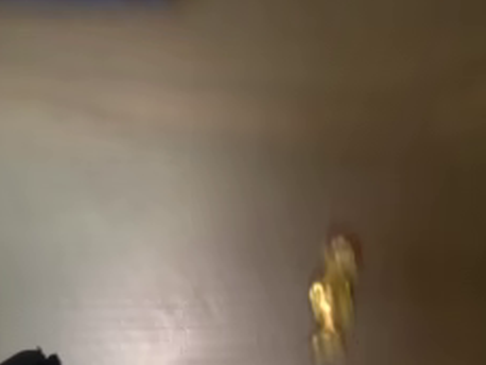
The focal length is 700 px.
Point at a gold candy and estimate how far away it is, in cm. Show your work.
Location: (332, 289)
Endpoints: (324, 364), (337, 235)
Size in pixels = √((337 - 324)² + (364 - 235)²) = 130 px
True size ≈ 6.4 cm
Distance = focal length × true size / size in pixels = 700 × 6.4 / 130 = 34.5 cm
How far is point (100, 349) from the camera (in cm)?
33.2
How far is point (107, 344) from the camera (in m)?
0.33
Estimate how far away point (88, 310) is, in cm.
33.2
